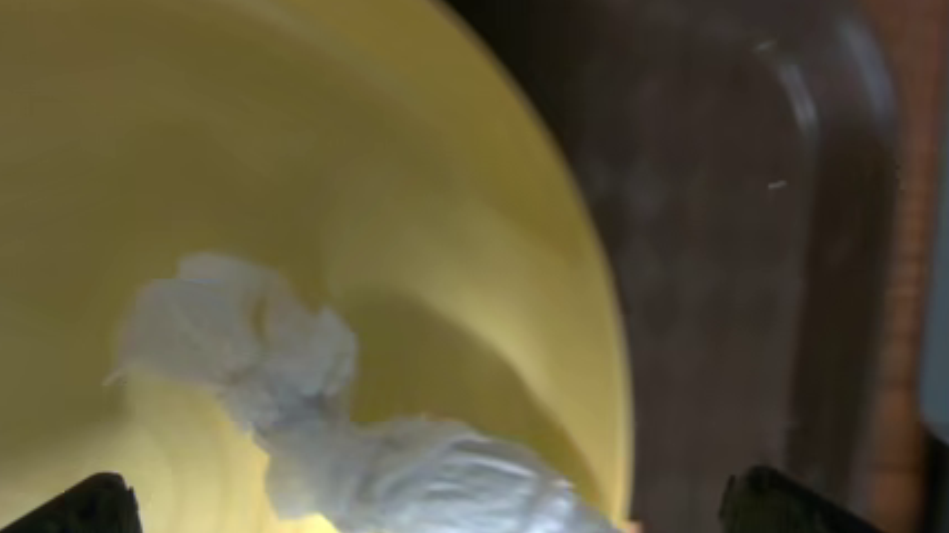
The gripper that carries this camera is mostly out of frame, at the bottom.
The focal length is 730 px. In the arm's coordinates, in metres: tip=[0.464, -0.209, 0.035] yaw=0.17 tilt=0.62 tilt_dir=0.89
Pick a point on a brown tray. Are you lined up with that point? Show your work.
Brown tray: pixel (691, 54)
Going straight down, the gripper lands at: (361, 465)
Gap right in the picture ≈ 0.087 m
Gap up in the picture ≈ 0.074 m
Picture right, in the arm's axes = (cos(yaw), sin(yaw)) = (cos(0.17), sin(0.17)) = (0.986, 0.169)
Picture up, in the arm's axes = (-sin(yaw), cos(yaw)) = (-0.169, 0.986)
Move = gap right * picture right + gap up * picture up = 0.087 * (0.986, 0.169) + 0.074 * (-0.169, 0.986) = (0.073, 0.088) m
Target = tip + move = (0.464, -0.209) + (0.073, 0.088) = (0.537, -0.121) m
Length of the move = sqrt(0.073^2 + 0.088^2) = 0.114 m
Lined up (within 0.02 m)? 0.114 >= 0.02, so no
